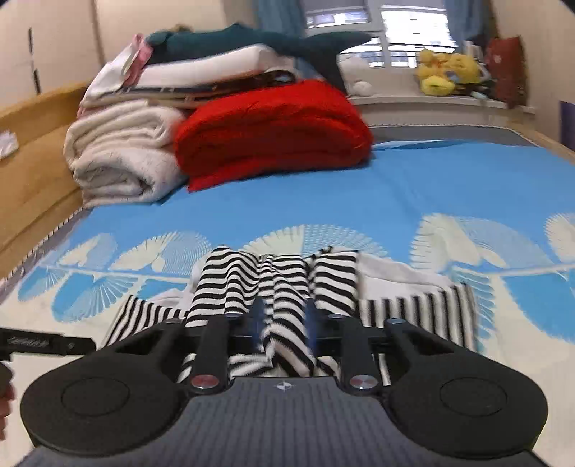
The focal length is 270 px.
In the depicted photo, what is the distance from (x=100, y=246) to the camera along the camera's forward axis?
1.951 ft

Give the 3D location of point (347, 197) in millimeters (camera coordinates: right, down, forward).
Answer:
(121, -98, 547)

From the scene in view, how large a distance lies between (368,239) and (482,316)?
214 mm

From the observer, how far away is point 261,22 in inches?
51.31

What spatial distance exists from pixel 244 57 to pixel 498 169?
77.5 cm

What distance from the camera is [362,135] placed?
0.66 metres

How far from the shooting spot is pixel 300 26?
1437 millimetres

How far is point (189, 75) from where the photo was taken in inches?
26.87

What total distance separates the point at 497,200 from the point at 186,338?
0.58 m

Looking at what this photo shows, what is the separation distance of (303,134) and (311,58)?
31.0 centimetres

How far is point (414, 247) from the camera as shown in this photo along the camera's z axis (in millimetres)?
369

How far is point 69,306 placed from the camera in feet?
1.31

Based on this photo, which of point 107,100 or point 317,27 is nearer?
point 107,100

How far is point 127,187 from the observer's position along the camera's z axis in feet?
2.59

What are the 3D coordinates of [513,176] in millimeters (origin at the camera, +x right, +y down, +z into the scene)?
(574, -175, 495)

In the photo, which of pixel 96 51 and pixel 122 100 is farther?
pixel 96 51

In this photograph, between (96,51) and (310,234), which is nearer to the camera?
(310,234)

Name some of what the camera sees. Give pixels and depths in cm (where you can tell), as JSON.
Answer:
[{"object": "rolled cream blanket", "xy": [119, 158], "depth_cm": 73.1}, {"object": "bed", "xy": [449, 187], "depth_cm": 50.4}, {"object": "folded red blanket", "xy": [273, 129], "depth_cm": 65.5}, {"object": "striped shirt", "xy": [273, 284]}]
